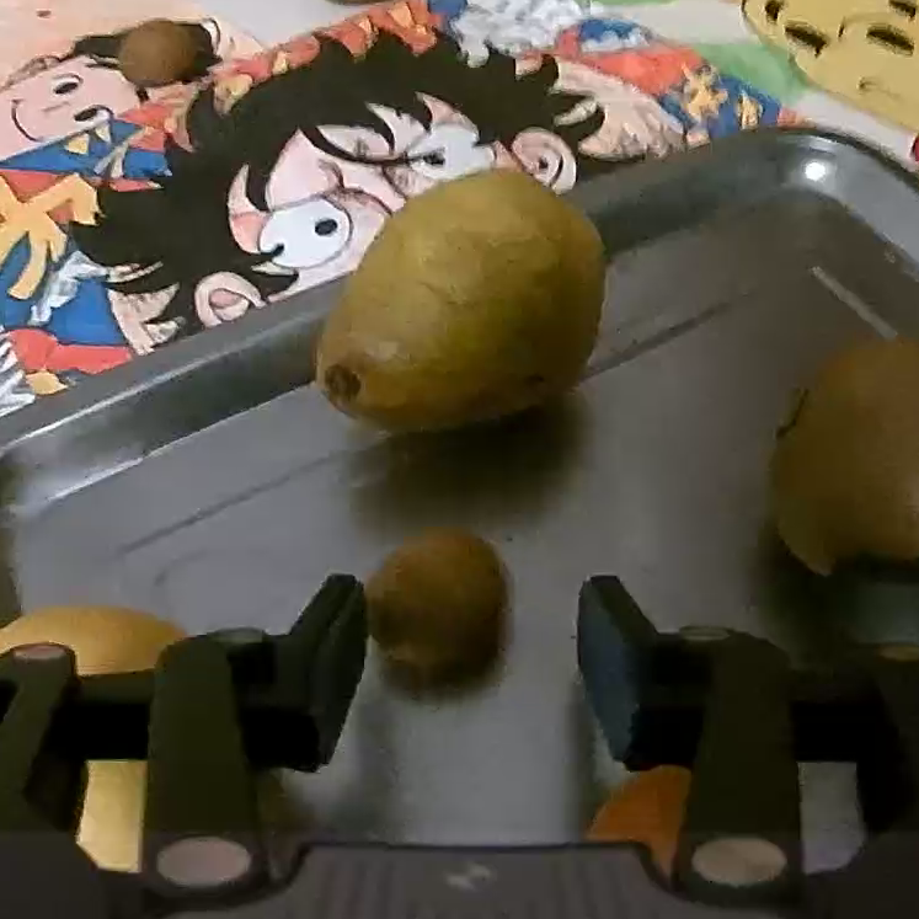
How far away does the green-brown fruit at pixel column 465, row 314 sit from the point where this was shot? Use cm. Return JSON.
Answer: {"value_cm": 18.7}
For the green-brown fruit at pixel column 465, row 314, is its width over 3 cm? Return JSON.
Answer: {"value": true}
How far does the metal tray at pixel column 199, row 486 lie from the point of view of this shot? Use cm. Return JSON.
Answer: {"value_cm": 21.1}
